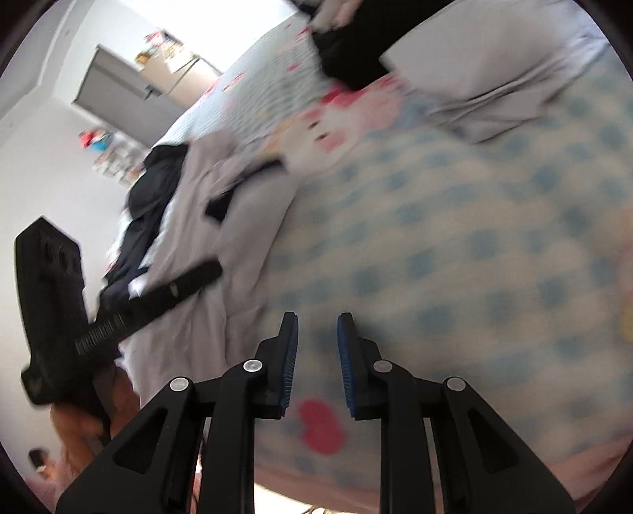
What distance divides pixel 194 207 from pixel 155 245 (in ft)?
0.787

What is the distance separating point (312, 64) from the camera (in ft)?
1.088

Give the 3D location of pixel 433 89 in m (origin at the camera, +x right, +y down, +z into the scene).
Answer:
(0.071, -0.100, 0.107)

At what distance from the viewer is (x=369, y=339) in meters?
0.108

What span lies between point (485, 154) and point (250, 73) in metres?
0.780

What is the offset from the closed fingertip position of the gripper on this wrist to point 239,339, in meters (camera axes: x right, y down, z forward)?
(-0.054, 0.021, 0.029)

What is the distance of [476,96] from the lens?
92mm

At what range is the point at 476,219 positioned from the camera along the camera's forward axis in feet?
0.302

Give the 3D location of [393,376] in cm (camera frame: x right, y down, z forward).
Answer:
(2.7, 4.0, 7.3)

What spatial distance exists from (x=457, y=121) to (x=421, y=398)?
0.150m

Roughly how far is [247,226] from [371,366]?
0.122 metres

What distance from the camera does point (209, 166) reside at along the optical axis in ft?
1.031

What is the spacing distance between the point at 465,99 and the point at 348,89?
0.175 meters

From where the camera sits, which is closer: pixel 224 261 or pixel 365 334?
pixel 365 334

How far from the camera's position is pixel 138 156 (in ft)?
7.234

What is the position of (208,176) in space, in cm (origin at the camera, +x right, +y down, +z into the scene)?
(-14.1, -10.8, 28.7)

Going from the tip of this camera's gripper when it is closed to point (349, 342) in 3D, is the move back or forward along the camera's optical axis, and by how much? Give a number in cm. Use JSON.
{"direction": "back", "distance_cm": 3.3}

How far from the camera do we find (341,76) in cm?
22.1

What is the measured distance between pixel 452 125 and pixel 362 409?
161 mm

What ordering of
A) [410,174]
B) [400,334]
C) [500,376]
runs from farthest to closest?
[410,174]
[400,334]
[500,376]

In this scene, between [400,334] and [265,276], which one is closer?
[400,334]

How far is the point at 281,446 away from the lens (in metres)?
0.117

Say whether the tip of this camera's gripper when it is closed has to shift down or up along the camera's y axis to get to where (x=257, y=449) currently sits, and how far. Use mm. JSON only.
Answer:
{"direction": "down", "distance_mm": 95}

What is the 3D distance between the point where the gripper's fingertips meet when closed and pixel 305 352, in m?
0.019

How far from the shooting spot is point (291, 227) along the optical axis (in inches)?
6.99

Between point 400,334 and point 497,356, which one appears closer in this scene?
point 497,356

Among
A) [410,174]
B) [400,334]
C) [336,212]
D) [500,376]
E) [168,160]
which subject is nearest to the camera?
[500,376]
